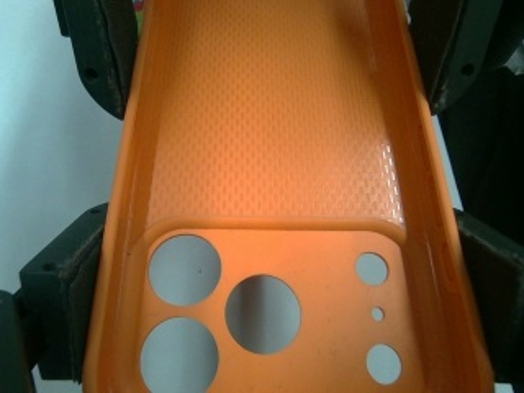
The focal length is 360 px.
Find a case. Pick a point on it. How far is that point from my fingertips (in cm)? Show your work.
Where the fingertips would meet: pixel (269, 220), depth ≈ 11.4 cm
Case: pixel (277, 205), depth ≈ 8.4 cm
Ahead = object depth - fingertip depth = 8.4 - 11.4 = -3.0 cm
Right of the fingertips ≈ -0.1 cm
Down from the fingertips ≈ -0.5 cm
Straight-line distance = √(ahead² + right² + down²) = √((-3.0)² + (-0.1)² + (-0.5)²) = 3.0 cm
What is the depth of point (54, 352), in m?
0.064
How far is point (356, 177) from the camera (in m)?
0.087
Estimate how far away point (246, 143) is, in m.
0.090
